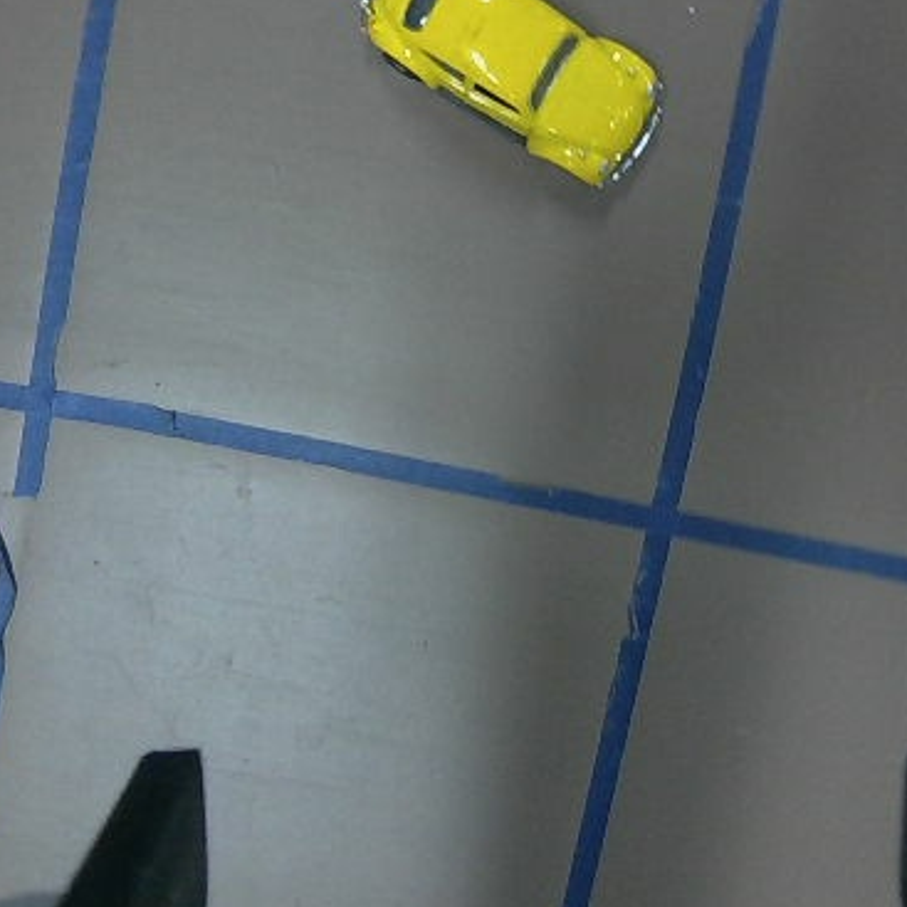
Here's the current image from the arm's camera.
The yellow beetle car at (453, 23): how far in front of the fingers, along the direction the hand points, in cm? Approx. 25cm
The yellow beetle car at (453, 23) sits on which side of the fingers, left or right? Left
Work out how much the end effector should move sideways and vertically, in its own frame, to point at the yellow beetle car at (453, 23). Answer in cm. 1cm to the left / 15cm up
